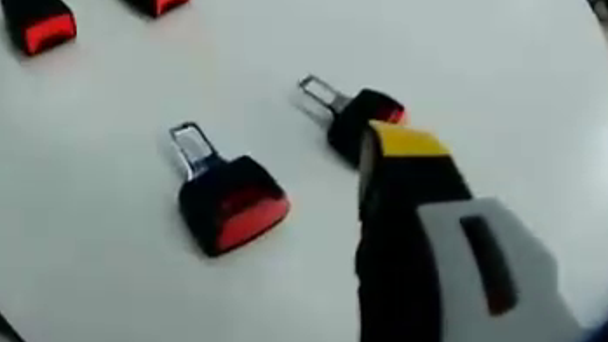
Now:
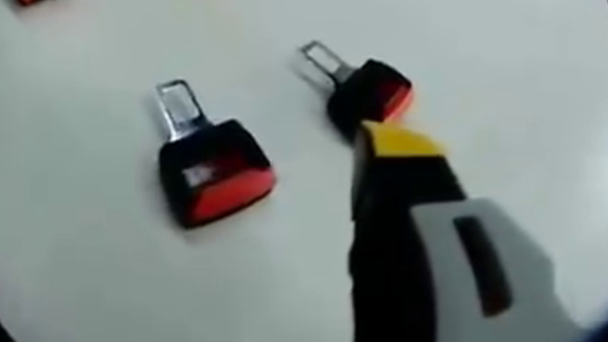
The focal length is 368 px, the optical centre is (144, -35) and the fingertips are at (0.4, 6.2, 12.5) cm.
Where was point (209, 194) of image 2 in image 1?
[230, 225]
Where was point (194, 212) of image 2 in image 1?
[217, 241]
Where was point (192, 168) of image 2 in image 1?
[212, 202]
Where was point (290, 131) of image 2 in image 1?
[296, 161]
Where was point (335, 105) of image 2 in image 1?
[335, 133]
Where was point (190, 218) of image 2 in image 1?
[214, 248]
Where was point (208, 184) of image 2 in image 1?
[228, 215]
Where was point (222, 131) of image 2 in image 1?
[236, 167]
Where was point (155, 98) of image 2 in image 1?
[170, 141]
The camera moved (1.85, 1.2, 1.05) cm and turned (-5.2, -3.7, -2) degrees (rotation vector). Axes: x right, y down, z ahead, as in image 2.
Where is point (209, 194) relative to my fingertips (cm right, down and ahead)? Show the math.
Same point in image 1: (230, 225)
Lens distortion: too large to triangulate
Estimated depth ≈ 14.3 cm
Right of the camera ≈ 3.0 cm
Down from the camera ≈ 10.5 cm
Offset = (right, down, depth) − fingertips = (3.0, 10.5, 14.3) − (0.4, 6.2, 12.5) = (2.6, 4.3, 1.8) cm
Would closing now pinch that exact spot? no
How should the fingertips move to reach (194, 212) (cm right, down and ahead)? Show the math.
Same point in image 1: (217, 241)
Lens distortion: too large to triangulate
Estimated depth ≈ 14.2 cm
Right of the camera ≈ 2.3 cm
Down from the camera ≈ 11.4 cm
Offset = (right, down, depth) − fingertips = (2.3, 11.4, 14.2) − (0.4, 6.2, 12.5) = (1.9, 5.2, 1.7) cm
Would closing now pinch that exact spot? no
